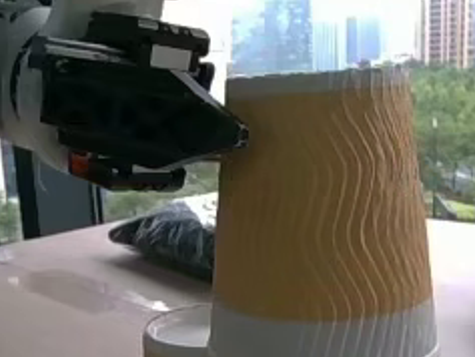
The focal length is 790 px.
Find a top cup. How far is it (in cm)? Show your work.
Position in the image: (321, 283)
Endpoints: (217, 229), (425, 229)
Apparent span = 425 - 217 = 208 px
Real span ≈ 5.7 cm
Depth = focal length * real span / apparent span = 790 * 5.7 / 208 = 21.6 cm
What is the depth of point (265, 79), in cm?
20.9
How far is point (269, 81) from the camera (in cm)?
20.8
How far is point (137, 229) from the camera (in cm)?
73.3
